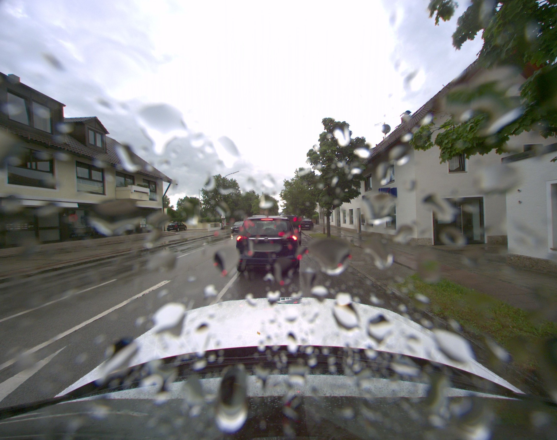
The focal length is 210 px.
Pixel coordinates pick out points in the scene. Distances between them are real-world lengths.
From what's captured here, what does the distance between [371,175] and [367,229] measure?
443 cm

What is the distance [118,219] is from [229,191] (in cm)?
2851

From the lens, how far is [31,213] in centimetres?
1190

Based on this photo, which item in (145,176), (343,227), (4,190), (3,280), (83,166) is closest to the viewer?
(3,280)

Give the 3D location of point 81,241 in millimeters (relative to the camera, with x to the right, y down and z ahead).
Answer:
(-13427, 1502, 13916)

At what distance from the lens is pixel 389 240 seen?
13.2m

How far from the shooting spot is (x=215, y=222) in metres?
36.3

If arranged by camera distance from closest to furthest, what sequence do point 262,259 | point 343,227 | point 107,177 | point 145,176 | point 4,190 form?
point 262,259
point 4,190
point 107,177
point 145,176
point 343,227

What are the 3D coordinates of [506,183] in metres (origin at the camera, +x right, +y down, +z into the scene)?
(6.48, -1.01, 6.02)

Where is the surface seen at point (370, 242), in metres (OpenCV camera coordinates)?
(5.11, 1.38, 12.15)

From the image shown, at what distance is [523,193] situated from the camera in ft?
18.4

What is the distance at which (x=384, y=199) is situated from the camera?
13976 millimetres

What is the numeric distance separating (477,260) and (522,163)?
9.73 ft

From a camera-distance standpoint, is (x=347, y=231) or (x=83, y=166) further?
(x=347, y=231)

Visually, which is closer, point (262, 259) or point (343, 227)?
point (262, 259)

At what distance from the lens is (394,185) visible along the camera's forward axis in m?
12.6

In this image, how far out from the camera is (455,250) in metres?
8.70

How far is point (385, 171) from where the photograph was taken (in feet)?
45.9

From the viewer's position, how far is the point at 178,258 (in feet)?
28.5

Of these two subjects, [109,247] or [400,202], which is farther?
[109,247]

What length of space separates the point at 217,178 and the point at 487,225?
4187 cm

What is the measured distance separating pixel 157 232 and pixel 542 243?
2629 centimetres

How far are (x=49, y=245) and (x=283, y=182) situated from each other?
118 ft
